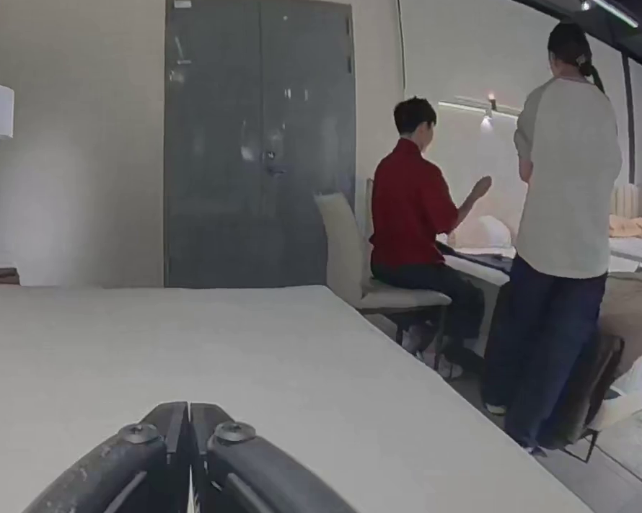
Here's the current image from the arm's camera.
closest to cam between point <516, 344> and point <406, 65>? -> Point <516, 344>.
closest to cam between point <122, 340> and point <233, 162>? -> Point <122, 340>.
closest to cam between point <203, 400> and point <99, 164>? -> Point <203, 400>.
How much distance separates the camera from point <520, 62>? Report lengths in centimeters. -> Around 348cm.
